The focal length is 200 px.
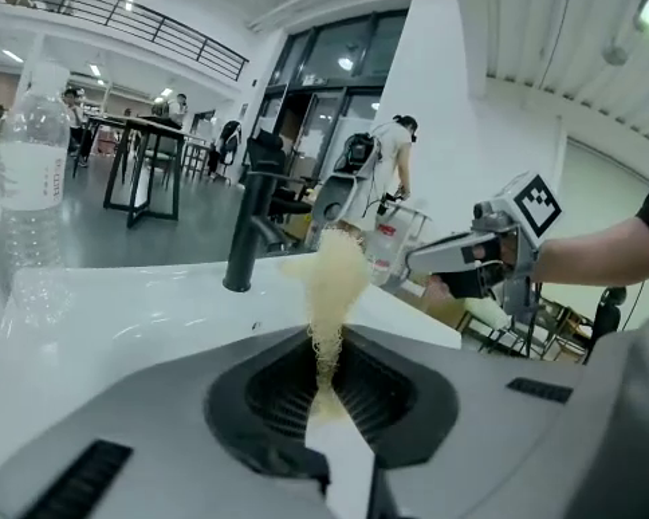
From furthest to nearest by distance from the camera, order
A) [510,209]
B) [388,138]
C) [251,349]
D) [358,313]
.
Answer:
[388,138], [358,313], [510,209], [251,349]

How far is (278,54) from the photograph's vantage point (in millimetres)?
3435

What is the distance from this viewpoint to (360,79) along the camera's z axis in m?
2.582

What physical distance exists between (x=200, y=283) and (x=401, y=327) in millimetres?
352

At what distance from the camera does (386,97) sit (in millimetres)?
2151

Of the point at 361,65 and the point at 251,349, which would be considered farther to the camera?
the point at 361,65

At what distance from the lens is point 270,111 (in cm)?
386.7

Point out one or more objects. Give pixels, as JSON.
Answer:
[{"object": "sponge", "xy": [337, 276]}]

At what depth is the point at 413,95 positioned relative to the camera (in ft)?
6.452

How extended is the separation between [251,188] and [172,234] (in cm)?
155.0

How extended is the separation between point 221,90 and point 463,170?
5.563 metres

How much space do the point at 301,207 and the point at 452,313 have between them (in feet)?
6.315

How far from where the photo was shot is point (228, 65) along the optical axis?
3.399 meters

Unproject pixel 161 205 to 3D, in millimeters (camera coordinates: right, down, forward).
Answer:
(-1599, -477, 1615)

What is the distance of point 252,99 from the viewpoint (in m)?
3.736

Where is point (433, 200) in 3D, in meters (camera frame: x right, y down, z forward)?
(1.256, -0.649, 2.076)

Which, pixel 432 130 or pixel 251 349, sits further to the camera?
pixel 432 130

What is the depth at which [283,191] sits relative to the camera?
1904 millimetres
